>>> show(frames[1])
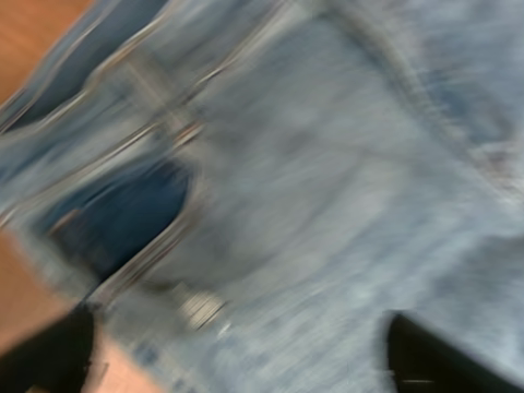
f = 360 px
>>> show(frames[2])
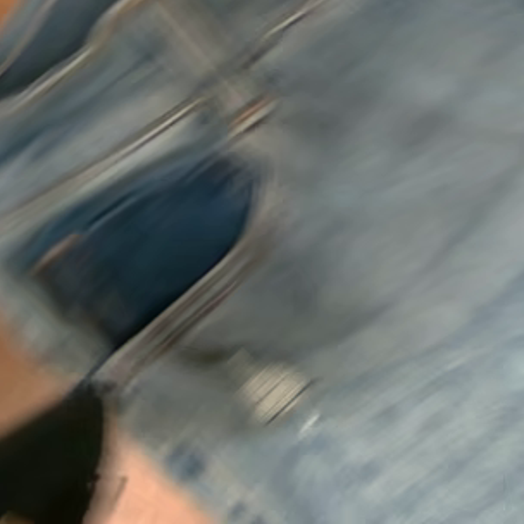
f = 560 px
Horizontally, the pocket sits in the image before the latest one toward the left.
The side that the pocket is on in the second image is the left.
